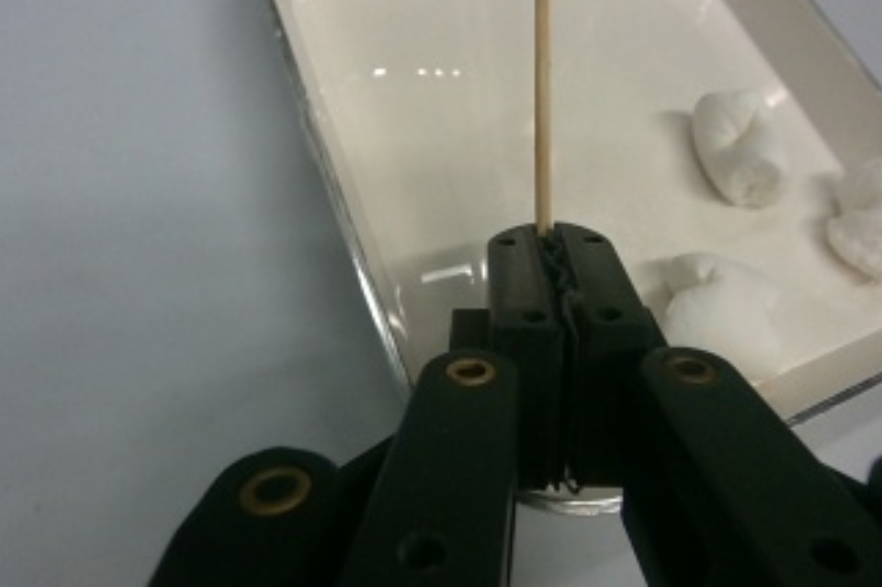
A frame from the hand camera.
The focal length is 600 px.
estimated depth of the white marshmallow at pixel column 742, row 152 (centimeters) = 14
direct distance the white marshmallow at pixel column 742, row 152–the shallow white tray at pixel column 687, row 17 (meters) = 0.06
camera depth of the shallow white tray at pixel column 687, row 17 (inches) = 7
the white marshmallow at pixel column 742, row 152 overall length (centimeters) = 3
